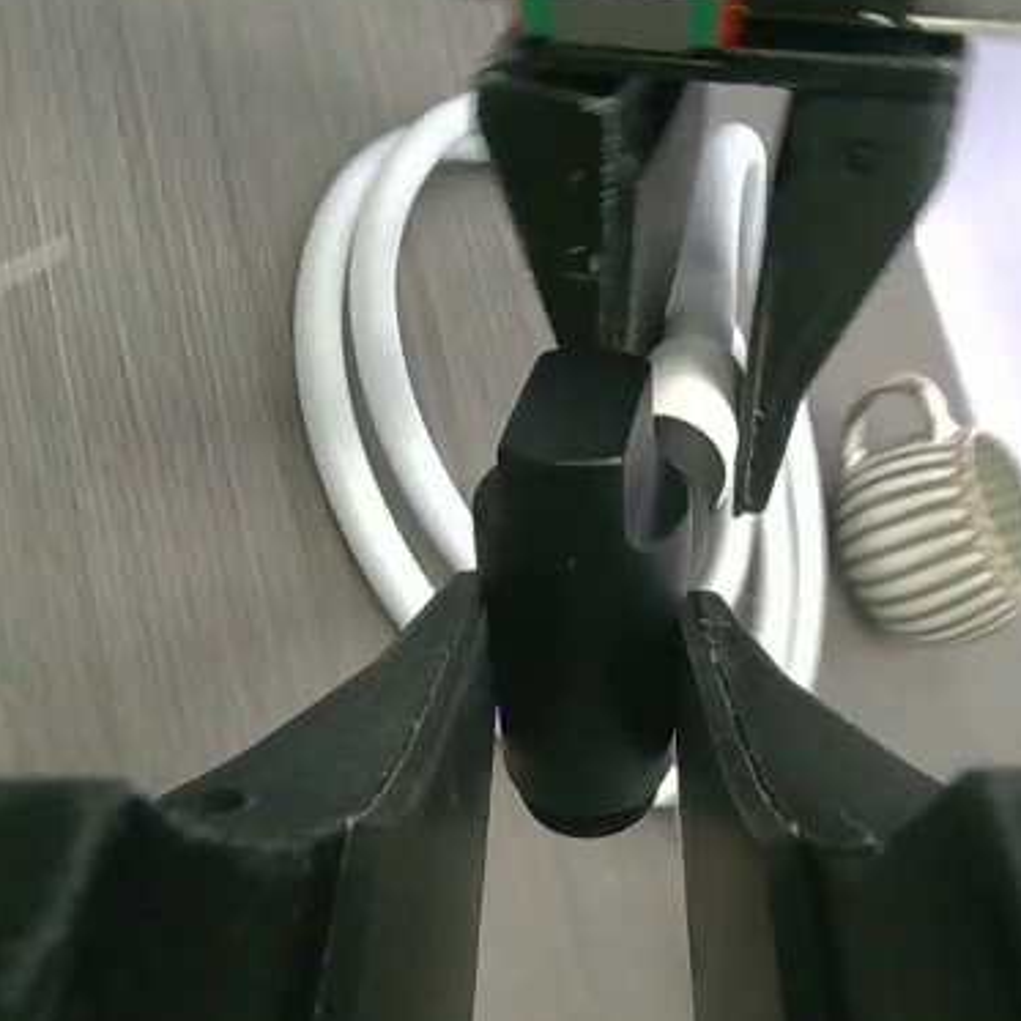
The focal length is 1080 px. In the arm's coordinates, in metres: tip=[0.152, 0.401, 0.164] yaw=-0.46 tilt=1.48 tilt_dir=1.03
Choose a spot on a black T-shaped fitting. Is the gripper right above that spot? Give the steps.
Black T-shaped fitting: at (587, 611)
Spot straight below the gripper: (152, 825)
Offset right in the image ≈ -0.018 m (measured parallel to the ground, though from here the point appears right of the landing spot)
Offset up in the image ≈ -0.013 m (measured parallel to the ground, though from here the point appears above the landing spot)
Image right, in the arm's axes = (cos(yaw), sin(yaw)) = (cos(-0.46), sin(-0.46)) = (0.896, -0.444)
Image up, in the arm's axes = (-sin(yaw), cos(yaw)) = (0.444, 0.896)
Move = offset right · image right + offset up · image up = -0.018 · (0.896, -0.444) + (-0.013) · (0.444, 0.896) = (-0.022, -0.004) m
Goal = tip + move = (0.152, 0.401) + (-0.022, -0.004) = (0.130, 0.397) m
Length of the move = √((-0.022)² + (-0.004)²) = 0.022 m
Lined up (within 0.02 m)? 0.022 ≥ 0.02, so no
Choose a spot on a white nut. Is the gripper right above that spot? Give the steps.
White nut: at (702, 411)
Spot straight below the gripper: (152, 825)
Offset right in the image ≈ 0.015 m
Offset up in the image ≈ 0.038 m
Image right, in the arm's axes = (cos(yaw), sin(yaw)) = (cos(-0.46), sin(-0.46)) = (0.896, -0.444)
Image up, in the arm's axes = (-sin(yaw), cos(yaw)) = (0.444, 0.896)
Move = offset right · image right + offset up · image up = 0.015 · (0.896, -0.444) + 0.038 · (0.444, 0.896) = (0.030, 0.027) m
Goal = tip + move = (0.152, 0.401) + (0.030, 0.027) = (0.182, 0.428) m
Length of the move = √(0.030² + 0.027²) = 0.040 m
Lined up (within 0.02 m)? 0.040 ≥ 0.02, so no
